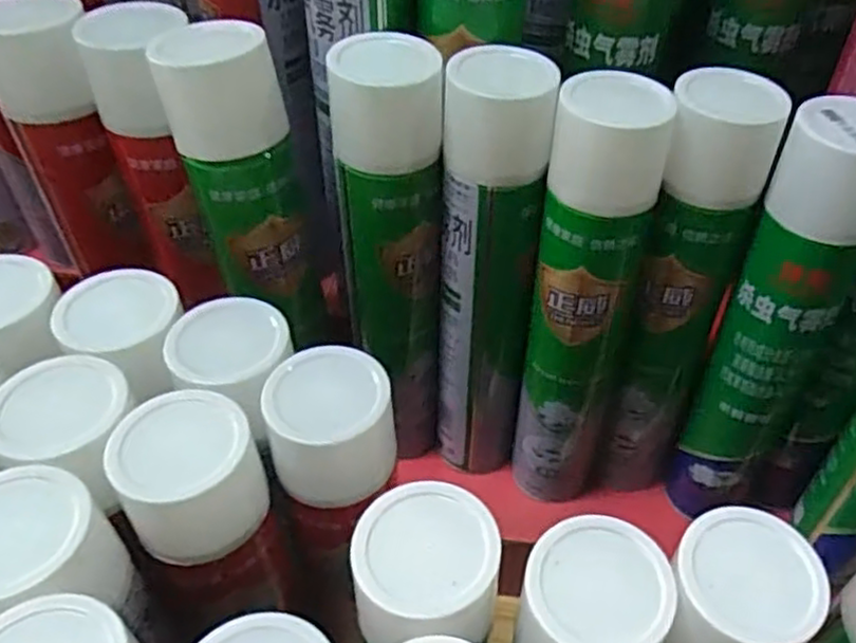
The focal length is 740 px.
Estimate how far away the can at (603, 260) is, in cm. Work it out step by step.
Endpoints: (622, 72), (551, 502)
Physical span ≈ 29.7 cm
Span in the image = √((622 − 551)² + (502 − 72)²) = 436 px
Depth = focal length × physical span / span in the image = 740 × 29.7 / 436 = 50.4 cm
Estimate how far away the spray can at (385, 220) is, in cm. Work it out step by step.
Endpoints: (398, 32), (398, 455)
Physical span ≈ 29.7 cm
Span in the image = 455 − 32 = 423 px
Depth = focal length × physical span / span in the image = 740 × 29.7 / 423 = 52.0 cm
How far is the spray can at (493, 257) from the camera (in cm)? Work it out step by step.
Endpoints: (509, 45), (452, 466)
Physical span ≈ 29.7 cm
Span in the image = √((509 − 452)² + (466 − 45)²) = 425 px
Depth = focal length × physical span / span in the image = 740 × 29.7 / 425 = 51.7 cm
